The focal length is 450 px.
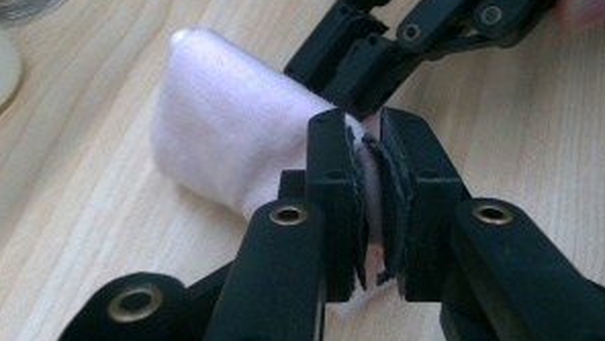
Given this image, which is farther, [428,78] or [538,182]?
[428,78]

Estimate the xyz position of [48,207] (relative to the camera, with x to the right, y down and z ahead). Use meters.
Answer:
(-0.091, 0.013, 0.166)

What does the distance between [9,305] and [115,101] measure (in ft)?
0.273

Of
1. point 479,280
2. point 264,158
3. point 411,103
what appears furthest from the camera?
point 411,103

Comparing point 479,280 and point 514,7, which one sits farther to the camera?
point 514,7

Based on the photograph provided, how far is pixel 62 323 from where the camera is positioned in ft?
0.475

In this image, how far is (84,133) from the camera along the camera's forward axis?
18.0cm

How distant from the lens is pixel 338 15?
13.9 cm

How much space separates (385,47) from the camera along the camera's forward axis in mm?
131

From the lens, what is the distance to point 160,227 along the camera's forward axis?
158 mm

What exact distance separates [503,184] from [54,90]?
0.185 metres

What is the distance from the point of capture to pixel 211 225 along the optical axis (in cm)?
15.7

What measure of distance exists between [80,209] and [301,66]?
94 mm

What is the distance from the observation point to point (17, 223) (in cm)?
16.3

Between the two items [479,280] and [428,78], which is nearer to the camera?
[479,280]

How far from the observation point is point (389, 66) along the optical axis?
137 mm

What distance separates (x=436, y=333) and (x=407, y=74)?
0.264 ft

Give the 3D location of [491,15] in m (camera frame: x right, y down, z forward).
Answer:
(0.050, -0.041, 0.113)

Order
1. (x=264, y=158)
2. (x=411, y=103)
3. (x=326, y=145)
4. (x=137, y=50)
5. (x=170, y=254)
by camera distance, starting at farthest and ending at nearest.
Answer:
1. (x=137, y=50)
2. (x=411, y=103)
3. (x=170, y=254)
4. (x=264, y=158)
5. (x=326, y=145)

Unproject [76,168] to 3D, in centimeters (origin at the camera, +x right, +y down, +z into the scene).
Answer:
(-8.5, -0.1, 17.3)

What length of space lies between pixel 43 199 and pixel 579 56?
0.724 feet

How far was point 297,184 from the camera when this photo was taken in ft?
0.280

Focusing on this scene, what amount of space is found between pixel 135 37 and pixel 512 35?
0.530ft
